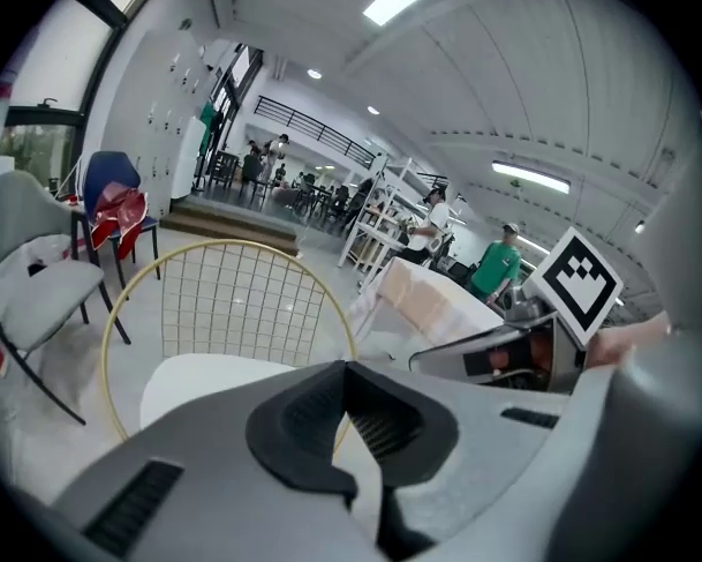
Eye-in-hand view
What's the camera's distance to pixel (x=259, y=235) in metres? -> around 2.11m
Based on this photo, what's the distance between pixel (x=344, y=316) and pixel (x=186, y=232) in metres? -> around 2.22m
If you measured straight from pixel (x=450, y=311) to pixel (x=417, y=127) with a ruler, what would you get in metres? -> around 3.63m
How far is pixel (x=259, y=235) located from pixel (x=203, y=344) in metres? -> around 1.66m
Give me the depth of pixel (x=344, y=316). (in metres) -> around 0.45m
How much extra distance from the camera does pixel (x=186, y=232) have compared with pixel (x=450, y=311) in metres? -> around 0.90m
